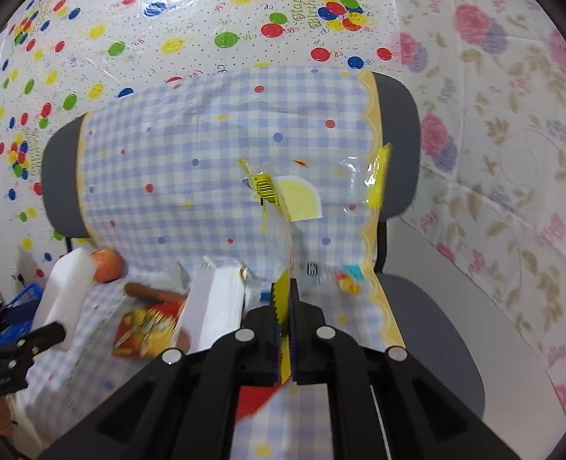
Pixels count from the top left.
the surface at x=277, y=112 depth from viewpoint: 12.6 inches
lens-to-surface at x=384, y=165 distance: 13.1 inches
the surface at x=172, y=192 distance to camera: 13.3 inches
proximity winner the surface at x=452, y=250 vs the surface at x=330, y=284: The surface at x=330, y=284
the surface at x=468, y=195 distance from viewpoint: 15.0 inches
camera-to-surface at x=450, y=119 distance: 15.0 inches
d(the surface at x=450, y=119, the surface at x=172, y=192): 23.4 inches
